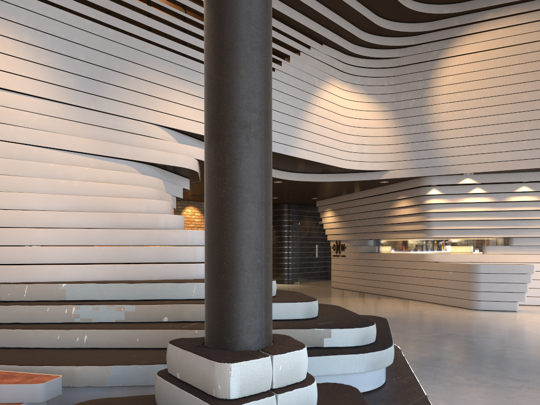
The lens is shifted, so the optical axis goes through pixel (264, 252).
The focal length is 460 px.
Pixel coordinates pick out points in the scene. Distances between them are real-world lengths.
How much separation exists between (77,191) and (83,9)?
2.18 m

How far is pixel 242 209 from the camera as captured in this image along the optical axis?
2401mm

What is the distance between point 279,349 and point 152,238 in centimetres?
292

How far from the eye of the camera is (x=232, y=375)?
7.04ft

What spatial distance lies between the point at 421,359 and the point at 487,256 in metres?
5.94

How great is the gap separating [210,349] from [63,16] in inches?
185

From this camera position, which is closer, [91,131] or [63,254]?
[63,254]

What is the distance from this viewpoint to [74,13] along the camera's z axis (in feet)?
17.8

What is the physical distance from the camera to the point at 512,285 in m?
8.94

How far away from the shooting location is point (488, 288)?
9.06m

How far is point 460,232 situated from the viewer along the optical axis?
10048 millimetres

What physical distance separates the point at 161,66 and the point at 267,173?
14.8 feet

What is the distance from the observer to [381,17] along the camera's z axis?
9147mm

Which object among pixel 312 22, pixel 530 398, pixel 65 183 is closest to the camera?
pixel 530 398

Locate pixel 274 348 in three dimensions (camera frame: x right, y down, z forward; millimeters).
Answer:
(52, 501, 2439)

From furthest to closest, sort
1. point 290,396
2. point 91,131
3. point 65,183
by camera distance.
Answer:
1. point 91,131
2. point 65,183
3. point 290,396

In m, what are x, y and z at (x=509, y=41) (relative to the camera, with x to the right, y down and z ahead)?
(4.63, -3.98, 8.77)

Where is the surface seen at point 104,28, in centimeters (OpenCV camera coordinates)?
(-194, -271, 562)

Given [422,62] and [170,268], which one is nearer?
[170,268]

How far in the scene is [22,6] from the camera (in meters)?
4.92

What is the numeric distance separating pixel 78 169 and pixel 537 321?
7.36 meters

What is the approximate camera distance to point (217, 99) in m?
2.42

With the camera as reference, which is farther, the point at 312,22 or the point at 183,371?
the point at 312,22
